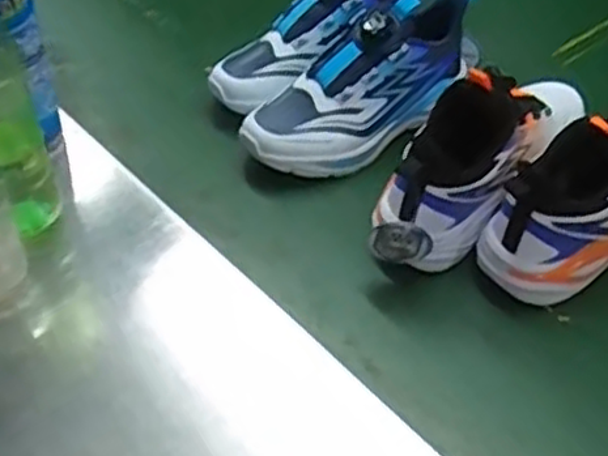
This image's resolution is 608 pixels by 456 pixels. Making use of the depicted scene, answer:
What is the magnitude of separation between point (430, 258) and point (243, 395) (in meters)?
0.190

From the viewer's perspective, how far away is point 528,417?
0.581 metres

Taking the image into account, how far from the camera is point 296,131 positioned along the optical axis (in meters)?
0.734

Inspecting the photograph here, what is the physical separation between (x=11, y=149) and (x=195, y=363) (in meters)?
0.207

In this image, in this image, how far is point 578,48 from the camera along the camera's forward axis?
90.7 centimetres

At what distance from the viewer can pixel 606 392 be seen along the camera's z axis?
0.591 meters

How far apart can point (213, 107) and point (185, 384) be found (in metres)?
0.346

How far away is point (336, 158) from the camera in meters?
0.746

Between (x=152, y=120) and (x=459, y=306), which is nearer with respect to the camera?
(x=459, y=306)

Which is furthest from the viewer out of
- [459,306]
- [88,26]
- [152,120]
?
[88,26]

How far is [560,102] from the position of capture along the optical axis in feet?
2.488

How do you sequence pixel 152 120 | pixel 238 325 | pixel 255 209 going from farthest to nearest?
1. pixel 152 120
2. pixel 255 209
3. pixel 238 325

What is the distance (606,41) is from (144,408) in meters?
0.666

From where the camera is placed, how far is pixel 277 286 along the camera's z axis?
0.673 meters

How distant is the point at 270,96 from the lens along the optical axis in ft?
2.532

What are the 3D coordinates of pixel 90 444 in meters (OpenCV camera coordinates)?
(-0.135, 0.137, 0.532)

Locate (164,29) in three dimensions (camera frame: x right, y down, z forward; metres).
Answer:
(-0.154, -0.220, 0.926)

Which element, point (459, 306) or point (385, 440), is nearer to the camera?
point (385, 440)

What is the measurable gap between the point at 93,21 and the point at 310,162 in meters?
0.348

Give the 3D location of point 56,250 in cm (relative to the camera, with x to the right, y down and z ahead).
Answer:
(-20.2, 1.8, 69.0)

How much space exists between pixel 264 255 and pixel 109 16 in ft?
1.301

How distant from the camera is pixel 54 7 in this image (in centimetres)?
93.5

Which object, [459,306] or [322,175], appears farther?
[322,175]
